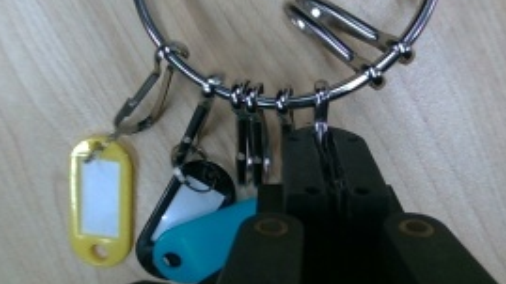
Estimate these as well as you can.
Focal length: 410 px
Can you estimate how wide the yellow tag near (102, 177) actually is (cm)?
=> 2.0 centimetres
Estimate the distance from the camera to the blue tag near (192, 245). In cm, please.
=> 13.5 centimetres
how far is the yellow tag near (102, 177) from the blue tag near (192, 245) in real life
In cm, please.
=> 3.7 centimetres
